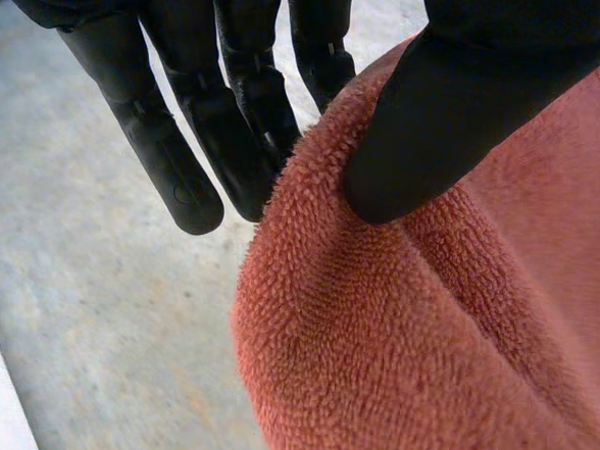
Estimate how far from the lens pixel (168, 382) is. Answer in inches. around 23.8 in
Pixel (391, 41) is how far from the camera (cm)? around 85.3 cm
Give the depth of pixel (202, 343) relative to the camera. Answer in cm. around 62.5 cm
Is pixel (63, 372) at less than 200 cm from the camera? yes
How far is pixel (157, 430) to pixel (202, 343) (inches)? around 5.3 in
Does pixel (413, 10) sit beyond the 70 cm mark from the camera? yes
